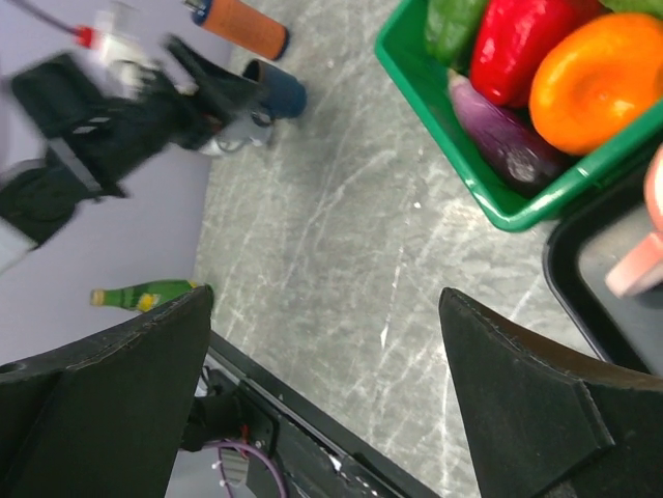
Which edge of the image, left or right, is the gripper closer to than the pink mug located at (636, 274) is? Answer: left
For the part of the black tray located at (623, 329) to be deleted by the crop, which half of the frame should be trimmed off, right or left? Answer: right
